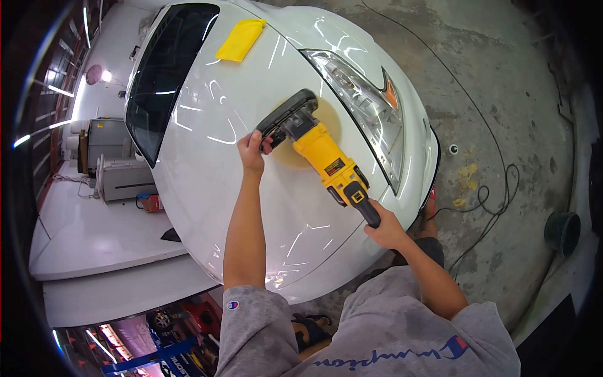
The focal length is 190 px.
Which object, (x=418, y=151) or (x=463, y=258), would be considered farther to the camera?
(x=463, y=258)

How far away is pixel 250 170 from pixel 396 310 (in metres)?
0.441

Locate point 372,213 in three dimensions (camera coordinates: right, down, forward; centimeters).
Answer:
(14.6, 6.2, 43.4)

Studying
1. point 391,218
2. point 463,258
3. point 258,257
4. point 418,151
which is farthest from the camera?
point 463,258

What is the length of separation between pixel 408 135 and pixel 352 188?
36.4 cm

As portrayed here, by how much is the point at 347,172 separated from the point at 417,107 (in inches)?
18.94

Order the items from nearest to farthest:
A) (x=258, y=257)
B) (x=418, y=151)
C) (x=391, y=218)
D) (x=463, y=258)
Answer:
(x=258, y=257) < (x=391, y=218) < (x=418, y=151) < (x=463, y=258)

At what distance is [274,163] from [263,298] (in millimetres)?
420

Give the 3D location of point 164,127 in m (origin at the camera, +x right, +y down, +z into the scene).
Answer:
(-1.015, -0.414, 1.007)

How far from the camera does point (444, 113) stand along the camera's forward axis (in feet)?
3.307

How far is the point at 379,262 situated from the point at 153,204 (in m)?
3.247

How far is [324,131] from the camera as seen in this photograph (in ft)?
1.376

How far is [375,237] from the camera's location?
424 millimetres

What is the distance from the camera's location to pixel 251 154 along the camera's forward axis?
38.1 cm

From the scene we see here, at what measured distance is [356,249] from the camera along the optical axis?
0.739 m

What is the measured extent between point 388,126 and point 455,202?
2.763 feet

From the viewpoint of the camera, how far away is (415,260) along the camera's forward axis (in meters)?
0.356

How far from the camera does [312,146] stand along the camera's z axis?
1.384 ft

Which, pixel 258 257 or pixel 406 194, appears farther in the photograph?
pixel 406 194

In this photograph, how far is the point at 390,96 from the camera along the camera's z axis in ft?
1.757

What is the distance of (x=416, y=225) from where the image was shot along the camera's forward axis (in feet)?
3.369

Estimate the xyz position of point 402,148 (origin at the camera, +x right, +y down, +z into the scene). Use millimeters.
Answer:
(321, -138, 613)
